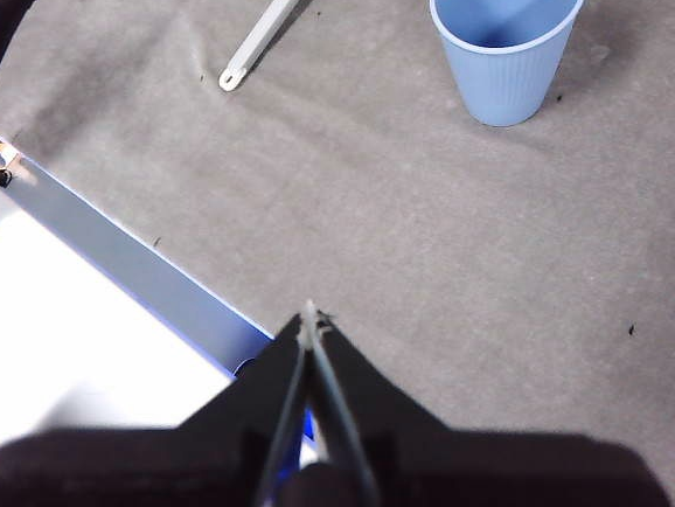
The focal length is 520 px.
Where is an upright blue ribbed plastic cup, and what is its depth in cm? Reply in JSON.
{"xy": [506, 34], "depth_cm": 36.8}
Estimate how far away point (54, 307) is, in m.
0.454
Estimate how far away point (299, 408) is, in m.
0.108
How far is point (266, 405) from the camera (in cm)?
8.6
